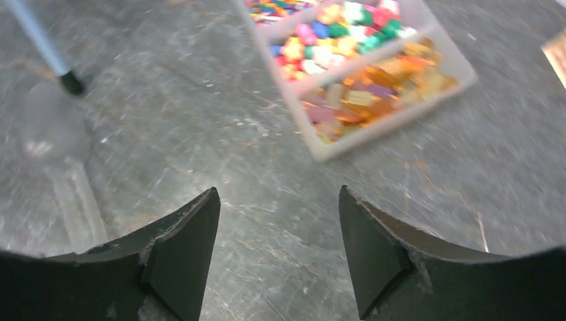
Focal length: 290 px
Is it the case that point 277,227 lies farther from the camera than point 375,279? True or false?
True

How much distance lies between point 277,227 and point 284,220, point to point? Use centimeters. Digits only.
1.0

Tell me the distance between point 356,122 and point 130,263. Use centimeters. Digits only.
26.7

